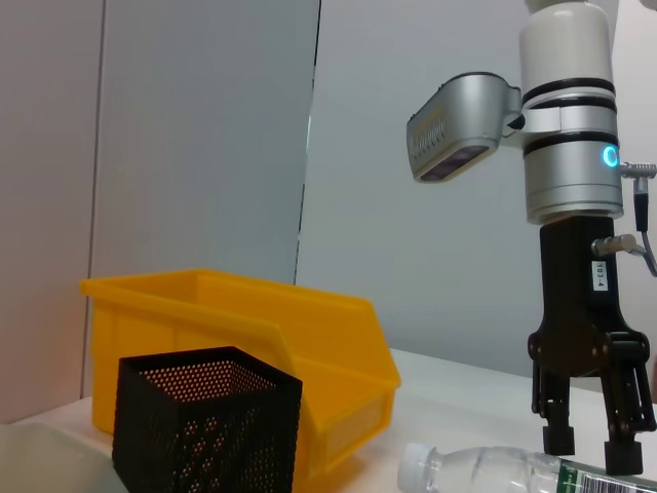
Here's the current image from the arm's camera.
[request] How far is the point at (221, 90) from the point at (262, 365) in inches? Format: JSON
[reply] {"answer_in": 16.8}
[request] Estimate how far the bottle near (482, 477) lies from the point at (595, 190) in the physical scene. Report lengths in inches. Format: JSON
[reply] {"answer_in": 7.3}
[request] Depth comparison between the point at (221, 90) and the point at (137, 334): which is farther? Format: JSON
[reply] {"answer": "point at (221, 90)"}
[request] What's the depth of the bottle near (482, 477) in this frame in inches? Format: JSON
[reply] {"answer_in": 15.2}
